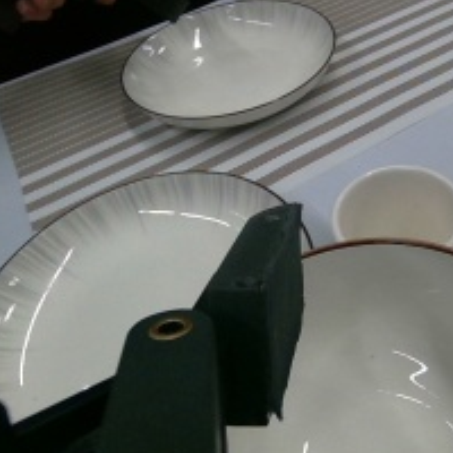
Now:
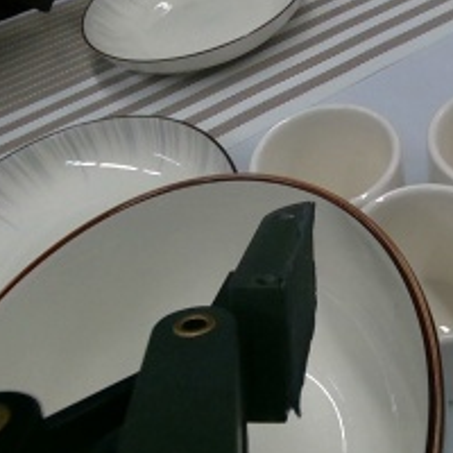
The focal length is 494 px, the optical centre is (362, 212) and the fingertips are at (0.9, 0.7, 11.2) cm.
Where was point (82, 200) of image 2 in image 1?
[143, 253]
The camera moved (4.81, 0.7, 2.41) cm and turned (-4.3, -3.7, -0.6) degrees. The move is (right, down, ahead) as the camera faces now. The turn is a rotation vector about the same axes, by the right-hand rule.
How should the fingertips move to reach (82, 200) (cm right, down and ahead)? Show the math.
In image 1: (143, 253)
Lens distortion: small
Corrected for the turn = (143, 253) rotated by (4.3, 3.7, 0.6) degrees = (181, 213)
Shift in x = 181 − 82 = 99 px
Pixels from centre = 181 − 362 = -181 px
Depth = (focal length × move right − pixels from centre × move ahead) ÷ shift = (494 × 4.81 − (-181) × 2.41) ÷ 99 = (2376.14 − (-436.21)) ÷ 99 = 2812.35 ÷ 99 = 28.4 cm
Right of the camera = (x − centre x) × depth ÷ focal length = (82 − 362) × 28.4 ÷ 494 = -16.1 cm
Down from the camera = (y − centre y) × depth ÷ focal length = (200 − 212) × 28.4 ÷ 494 = -0.7 cm
From the fingertips = (right, down, depth) − fingertips = (-16.1, -0.7, 28.4) − (0.9, 0.7, 11.2) = (-17.0, -1.4, 17.2) cm
Would closing now pinch that exact spot? no
